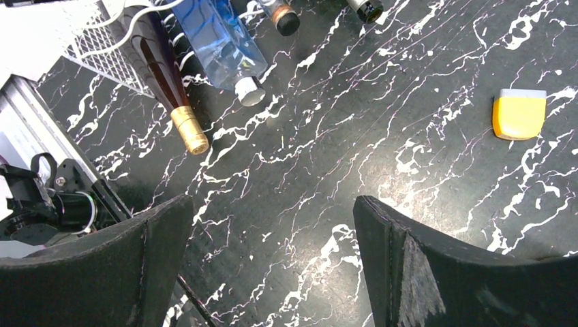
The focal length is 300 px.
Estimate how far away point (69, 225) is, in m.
0.413
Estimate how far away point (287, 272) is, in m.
0.378
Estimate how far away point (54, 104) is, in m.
0.525
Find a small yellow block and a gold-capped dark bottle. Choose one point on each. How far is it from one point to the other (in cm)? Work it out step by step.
Small yellow block: at (519, 117), depth ~ 31.5 cm
Gold-capped dark bottle: at (147, 49), depth ~ 40.7 cm
Offset across the image ~ 45.7 cm
Depth offset = 40.7 - 31.5 = 9.2 cm
Total distance = sqrt(offset across the image**2 + depth offset**2) = sqrt(45.7**2 + 9.2**2) = 46.6 cm
